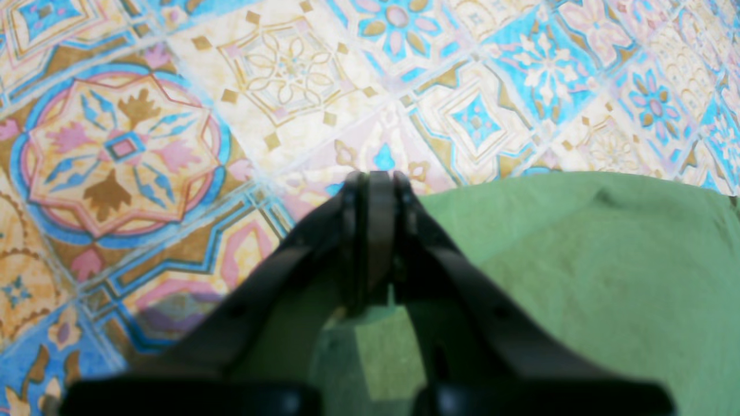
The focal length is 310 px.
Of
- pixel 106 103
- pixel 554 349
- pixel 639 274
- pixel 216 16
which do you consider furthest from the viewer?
pixel 639 274

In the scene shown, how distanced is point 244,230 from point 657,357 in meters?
0.258

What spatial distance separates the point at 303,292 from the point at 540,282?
0.149 metres

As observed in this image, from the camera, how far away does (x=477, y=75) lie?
0.716 ft

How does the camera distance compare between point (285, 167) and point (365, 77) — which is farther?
point (365, 77)

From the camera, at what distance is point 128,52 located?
6.03 inches

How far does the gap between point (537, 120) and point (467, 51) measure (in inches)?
2.80

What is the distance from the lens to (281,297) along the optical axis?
0.222ft

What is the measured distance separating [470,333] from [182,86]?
17.3 cm

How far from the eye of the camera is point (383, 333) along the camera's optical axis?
0.469 ft

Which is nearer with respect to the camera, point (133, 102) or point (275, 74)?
point (133, 102)

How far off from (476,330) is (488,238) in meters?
0.119

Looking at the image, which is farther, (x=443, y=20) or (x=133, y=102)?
(x=443, y=20)

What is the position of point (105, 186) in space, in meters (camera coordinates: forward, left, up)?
(0.136, 0.118, 0.010)

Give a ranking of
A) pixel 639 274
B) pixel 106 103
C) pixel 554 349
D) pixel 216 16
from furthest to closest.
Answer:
1. pixel 639 274
2. pixel 216 16
3. pixel 106 103
4. pixel 554 349

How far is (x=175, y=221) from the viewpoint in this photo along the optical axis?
0.141 m

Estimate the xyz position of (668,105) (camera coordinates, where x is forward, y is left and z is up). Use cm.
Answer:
(28.2, -26.8, 9.6)

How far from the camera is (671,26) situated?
32.2 centimetres

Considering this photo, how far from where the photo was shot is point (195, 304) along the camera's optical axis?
0.136 meters

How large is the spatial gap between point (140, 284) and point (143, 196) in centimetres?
3.9

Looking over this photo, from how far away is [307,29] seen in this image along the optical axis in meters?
0.187

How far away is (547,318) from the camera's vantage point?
0.170 m

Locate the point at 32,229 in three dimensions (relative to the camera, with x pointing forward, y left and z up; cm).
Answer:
(12.5, 13.9, -0.8)
